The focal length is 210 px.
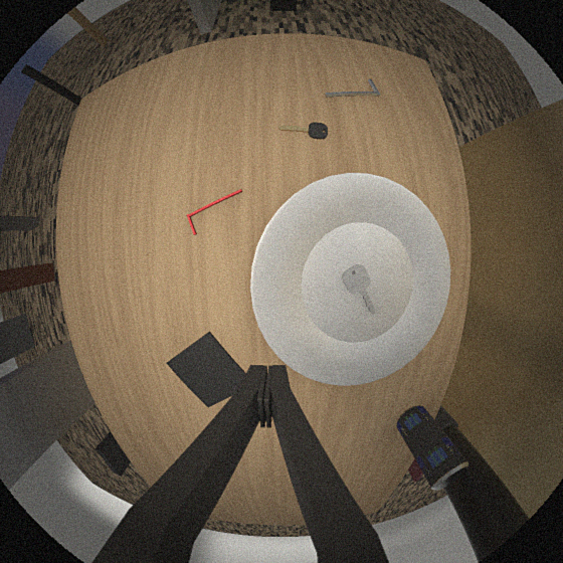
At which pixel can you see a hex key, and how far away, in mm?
(207, 206), 198 mm

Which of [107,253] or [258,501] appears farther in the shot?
[258,501]

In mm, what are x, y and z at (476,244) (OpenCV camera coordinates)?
(592, -112, 453)

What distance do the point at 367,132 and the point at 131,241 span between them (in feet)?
0.99

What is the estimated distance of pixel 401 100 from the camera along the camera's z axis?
0.18m

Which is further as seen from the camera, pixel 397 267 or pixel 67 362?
pixel 67 362

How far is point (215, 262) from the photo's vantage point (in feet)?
0.69

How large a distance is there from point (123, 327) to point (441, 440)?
1.422 ft

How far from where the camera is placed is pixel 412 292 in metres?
0.21

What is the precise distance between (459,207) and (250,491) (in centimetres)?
59.6

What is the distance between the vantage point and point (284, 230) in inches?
7.49

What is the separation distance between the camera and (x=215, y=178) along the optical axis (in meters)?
0.20

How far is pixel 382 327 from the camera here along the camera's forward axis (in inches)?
8.49

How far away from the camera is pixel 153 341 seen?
0.23m

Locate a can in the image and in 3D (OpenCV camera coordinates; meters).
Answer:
[431, 447], at (0.183, 0.203, 0.157)

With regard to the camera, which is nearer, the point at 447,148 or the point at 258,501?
the point at 447,148

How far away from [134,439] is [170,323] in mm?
302

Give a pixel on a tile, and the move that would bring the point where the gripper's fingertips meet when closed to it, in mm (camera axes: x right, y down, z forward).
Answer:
(208, 370), offset (-79, 53, 122)

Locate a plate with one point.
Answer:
[318,294]

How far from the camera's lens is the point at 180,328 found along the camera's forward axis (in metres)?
0.22

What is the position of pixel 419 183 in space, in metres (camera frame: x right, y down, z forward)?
(0.161, -0.114, 0.195)
